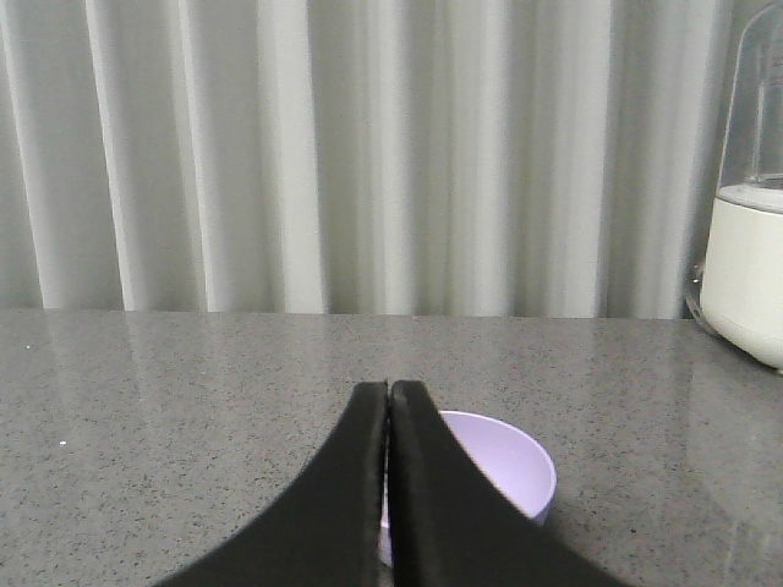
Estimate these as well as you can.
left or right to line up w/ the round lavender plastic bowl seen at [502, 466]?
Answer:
My answer: right.
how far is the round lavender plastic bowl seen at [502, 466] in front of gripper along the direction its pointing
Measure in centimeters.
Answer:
The round lavender plastic bowl seen at [502, 466]: 23.4 centimeters.
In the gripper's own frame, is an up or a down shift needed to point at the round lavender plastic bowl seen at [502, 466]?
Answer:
For pointing at the round lavender plastic bowl seen at [502, 466], the required vertical shift in the gripper frame is down.
